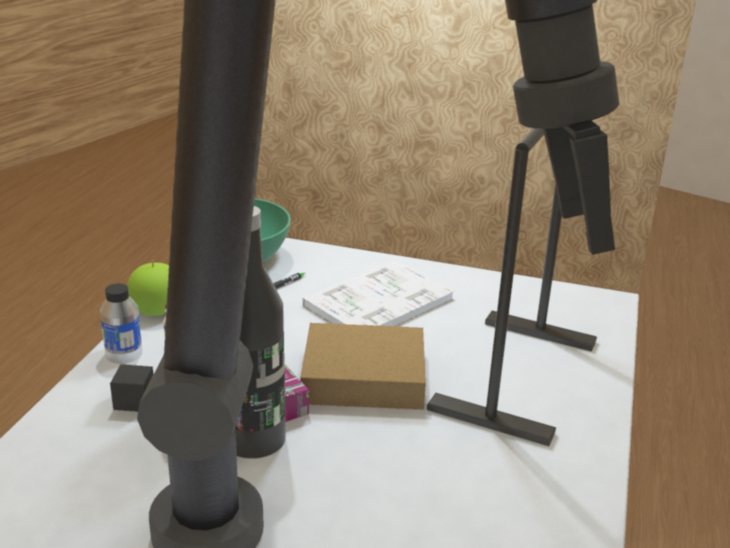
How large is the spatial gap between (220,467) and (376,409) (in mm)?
312

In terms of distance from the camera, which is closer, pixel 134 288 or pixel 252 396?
pixel 252 396

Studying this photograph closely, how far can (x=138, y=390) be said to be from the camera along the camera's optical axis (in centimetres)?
111.7

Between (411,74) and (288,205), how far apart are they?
0.370 m

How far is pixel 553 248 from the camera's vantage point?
49.21 inches

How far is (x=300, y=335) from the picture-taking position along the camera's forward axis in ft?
4.271

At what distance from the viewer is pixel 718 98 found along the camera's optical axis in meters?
3.523

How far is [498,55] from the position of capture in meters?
1.529

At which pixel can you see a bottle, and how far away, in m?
(120,325), 1.198 m

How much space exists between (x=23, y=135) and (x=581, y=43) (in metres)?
3.477

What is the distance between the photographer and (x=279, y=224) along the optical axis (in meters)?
1.522

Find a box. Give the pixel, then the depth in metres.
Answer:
[365, 366], 1.163 metres

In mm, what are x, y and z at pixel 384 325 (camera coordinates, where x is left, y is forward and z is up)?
(-28, 1314, -75)

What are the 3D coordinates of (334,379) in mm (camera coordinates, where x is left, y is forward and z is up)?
(38, 1136, -132)

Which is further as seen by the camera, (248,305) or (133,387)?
(133,387)

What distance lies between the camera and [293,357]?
125.1cm

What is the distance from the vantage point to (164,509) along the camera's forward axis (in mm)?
934

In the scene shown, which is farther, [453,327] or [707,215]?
[707,215]

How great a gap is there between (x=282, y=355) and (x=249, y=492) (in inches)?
6.21
